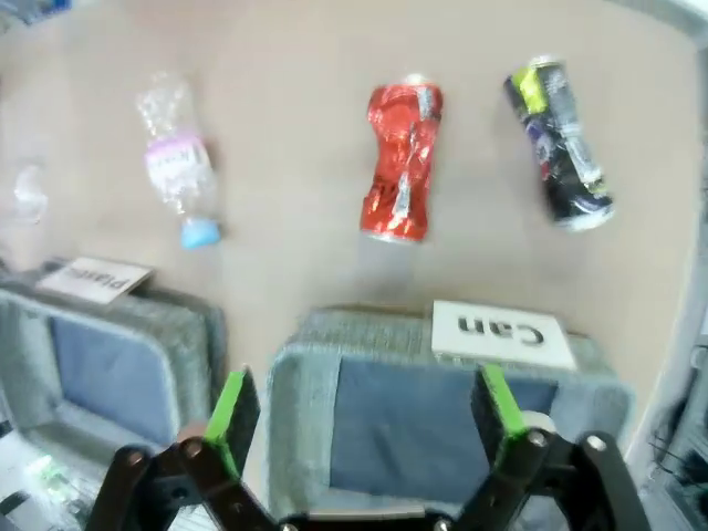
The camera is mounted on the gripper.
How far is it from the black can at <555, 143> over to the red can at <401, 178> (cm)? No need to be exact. 12
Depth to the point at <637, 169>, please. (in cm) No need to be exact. 29
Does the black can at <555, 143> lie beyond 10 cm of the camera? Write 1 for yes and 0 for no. 1
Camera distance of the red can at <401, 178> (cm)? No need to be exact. 29
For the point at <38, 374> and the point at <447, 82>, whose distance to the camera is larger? point at <38, 374>
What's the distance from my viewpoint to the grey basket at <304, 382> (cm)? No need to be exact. 35
